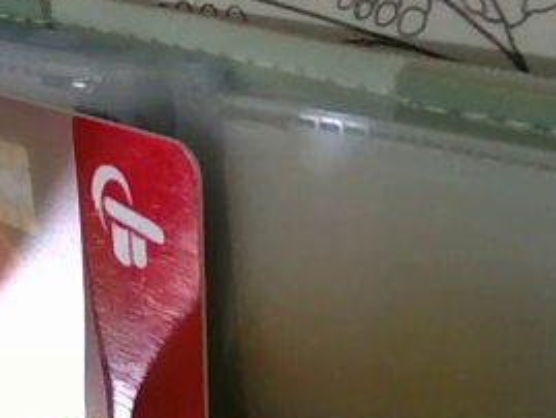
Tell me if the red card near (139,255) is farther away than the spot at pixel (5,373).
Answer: no
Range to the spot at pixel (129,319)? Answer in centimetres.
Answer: 8.9 centimetres
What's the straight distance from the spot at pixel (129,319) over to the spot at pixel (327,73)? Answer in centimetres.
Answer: 3.6 centimetres
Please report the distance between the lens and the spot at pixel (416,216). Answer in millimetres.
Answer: 71 millimetres
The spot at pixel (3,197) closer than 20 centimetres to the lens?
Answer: yes
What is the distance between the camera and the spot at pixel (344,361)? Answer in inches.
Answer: 3.2 inches
